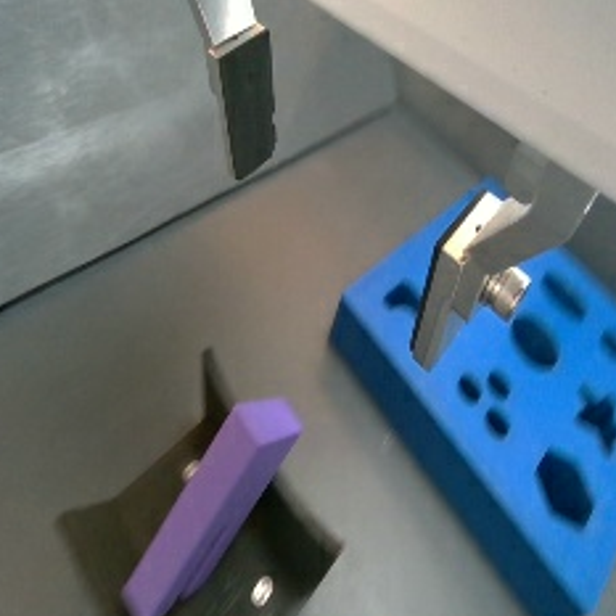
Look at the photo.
I want to know how far the spot at <154, 360> is from the camera. No need to be exact. Answer: Approx. 328 mm.
Distance from camera to the spot at <286, 54> minus distance to the spot at <226, 450>: what is it? No need to be exact. Answer: Approx. 273 mm.
Can you tell if the spot at <339, 77> is more than 1300 mm away from the camera? (Y/N) Answer: N.
